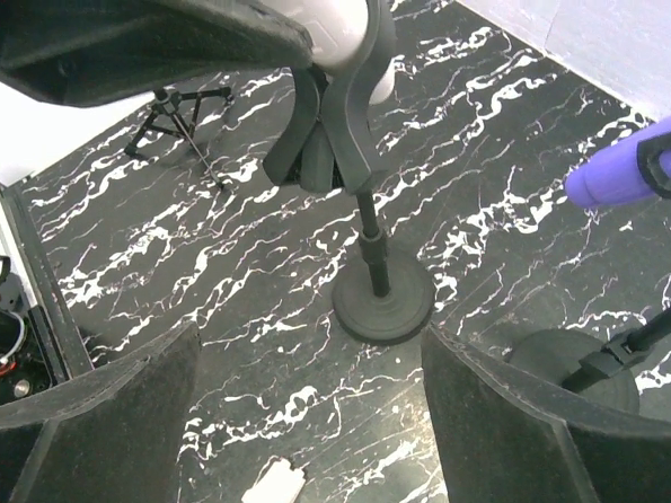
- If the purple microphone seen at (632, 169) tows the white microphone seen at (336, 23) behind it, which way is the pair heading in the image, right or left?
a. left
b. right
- b.
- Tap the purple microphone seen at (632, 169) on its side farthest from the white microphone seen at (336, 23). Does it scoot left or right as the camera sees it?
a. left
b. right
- a.
